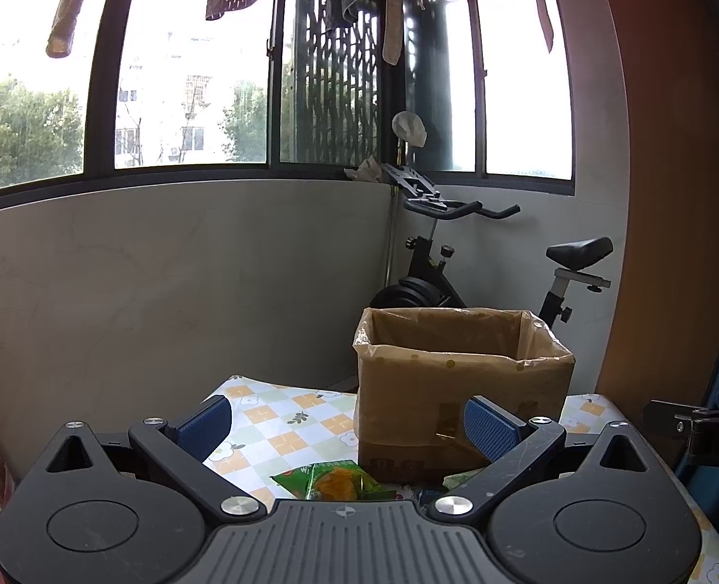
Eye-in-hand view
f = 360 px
### How far back from the lens is the spot at pixel (232, 165) (feet)?
4.6 feet

### closer one? the spot at pixel (350, 185) / the spot at pixel (238, 456)
The spot at pixel (238, 456)

### From this vantage point, how far off is the spot at pixel (279, 330) (feet)?
5.1 feet

### Say the depth of the spot at pixel (120, 168). Answer in feet.
3.6 feet

### Based on this photo, what's the distance between the spot at pixel (232, 165) and the spot at pixel (350, 185) (feet)?
1.9 feet

### How far is the spot at pixel (341, 275) from me, looking through this camera (feet)?
5.8 feet

### What's the camera depth reading for the spot at pixel (349, 326) (feet)?
6.1 feet

